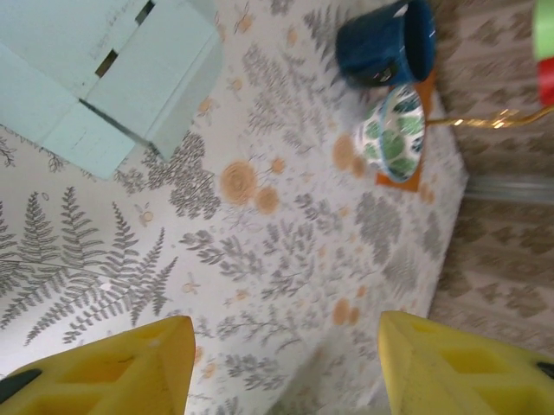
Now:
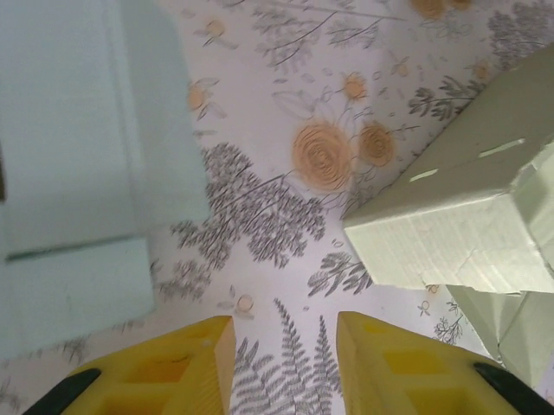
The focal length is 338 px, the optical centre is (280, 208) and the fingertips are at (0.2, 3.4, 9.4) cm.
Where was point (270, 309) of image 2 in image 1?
[156, 230]
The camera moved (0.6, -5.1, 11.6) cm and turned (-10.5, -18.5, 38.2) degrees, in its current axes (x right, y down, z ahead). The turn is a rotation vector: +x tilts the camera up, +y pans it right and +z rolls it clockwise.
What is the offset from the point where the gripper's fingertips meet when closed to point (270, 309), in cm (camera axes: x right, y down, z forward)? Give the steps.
Match in image 1: (156, 230)
Lens distortion: small
Corrected for the turn = (156, 230) rotated by (10.5, 18.5, -38.2) degrees = (281, 206)
Parallax in y = 206 − 309 = -103 px
Pixels from centre = 206 − 208 = -2 px
Depth = (focal length × move down − pixels from centre × move ahead) ÷ parallax = (338 × (-5.1) − (-2) × 11.6) ÷ (-103) = (-1723.8 − (-23.2)) ÷ (-103) = -1700.6 ÷ (-103) = 16.5 cm
Right of the camera = (x − centre x) × depth ÷ focal length = (270 − 280) × 16.5 ÷ 338 = -0.5 cm
Down from the camera = (y − centre y) × depth ÷ focal length = (309 − 208) × 16.5 ÷ 338 = 4.9 cm
From the fingertips = (right, down, depth) − fingertips = (-0.5, 4.9, 16.5) − (0.2, 3.4, 9.4) = (-0.7, 1.5, 7.1) cm
Between the fingers? no
